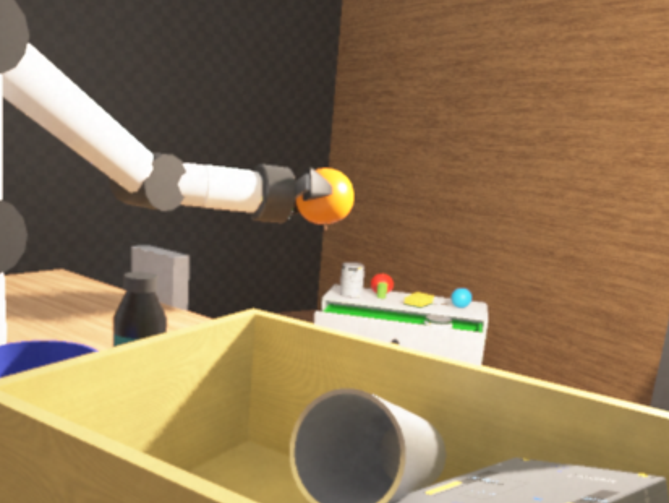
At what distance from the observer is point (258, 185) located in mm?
913

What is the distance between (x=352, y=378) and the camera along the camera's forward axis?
52.7cm

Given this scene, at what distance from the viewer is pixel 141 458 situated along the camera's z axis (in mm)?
301

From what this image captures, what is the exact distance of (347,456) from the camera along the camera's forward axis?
433mm

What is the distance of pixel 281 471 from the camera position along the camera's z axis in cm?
53.9

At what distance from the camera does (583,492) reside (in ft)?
1.147

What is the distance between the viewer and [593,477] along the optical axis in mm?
373

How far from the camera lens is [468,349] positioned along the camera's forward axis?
6.704ft
